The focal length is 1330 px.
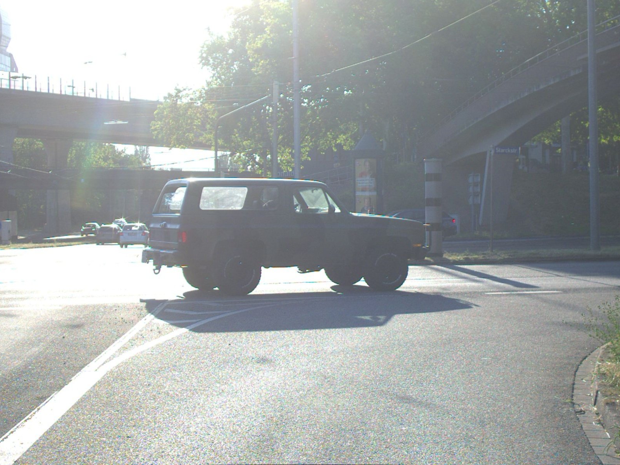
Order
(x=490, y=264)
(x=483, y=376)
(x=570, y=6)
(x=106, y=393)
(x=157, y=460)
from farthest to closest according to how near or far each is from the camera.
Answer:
(x=570, y=6) > (x=490, y=264) > (x=483, y=376) > (x=106, y=393) > (x=157, y=460)

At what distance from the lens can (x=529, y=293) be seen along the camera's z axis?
893 inches

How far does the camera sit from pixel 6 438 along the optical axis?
8.67 metres

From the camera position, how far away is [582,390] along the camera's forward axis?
11.2 m

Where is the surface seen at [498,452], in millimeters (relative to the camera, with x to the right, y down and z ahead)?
(1182, 1373, 8360)

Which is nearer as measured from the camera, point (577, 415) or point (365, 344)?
point (577, 415)

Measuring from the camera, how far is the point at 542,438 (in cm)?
894

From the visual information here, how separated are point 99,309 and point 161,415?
32.8ft

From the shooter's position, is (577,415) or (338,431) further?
(577,415)

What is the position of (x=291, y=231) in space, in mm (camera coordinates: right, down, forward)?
(-309, -15, 22114)

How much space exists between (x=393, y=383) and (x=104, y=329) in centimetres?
569

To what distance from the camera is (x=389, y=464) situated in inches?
311

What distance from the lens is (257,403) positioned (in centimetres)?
1028

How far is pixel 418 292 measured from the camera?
22798 millimetres

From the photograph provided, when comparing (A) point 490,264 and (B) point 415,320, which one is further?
(A) point 490,264

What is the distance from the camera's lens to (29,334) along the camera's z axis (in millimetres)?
15993

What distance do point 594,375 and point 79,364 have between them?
485cm

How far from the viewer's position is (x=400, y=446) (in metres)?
8.48

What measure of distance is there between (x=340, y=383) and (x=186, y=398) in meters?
1.52

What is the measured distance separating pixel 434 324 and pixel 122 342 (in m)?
4.27

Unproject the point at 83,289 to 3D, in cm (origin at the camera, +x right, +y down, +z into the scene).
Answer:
(-404, 100, 2366)

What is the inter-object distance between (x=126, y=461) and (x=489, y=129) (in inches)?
2557

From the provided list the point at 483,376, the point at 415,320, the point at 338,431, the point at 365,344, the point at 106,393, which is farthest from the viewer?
the point at 415,320
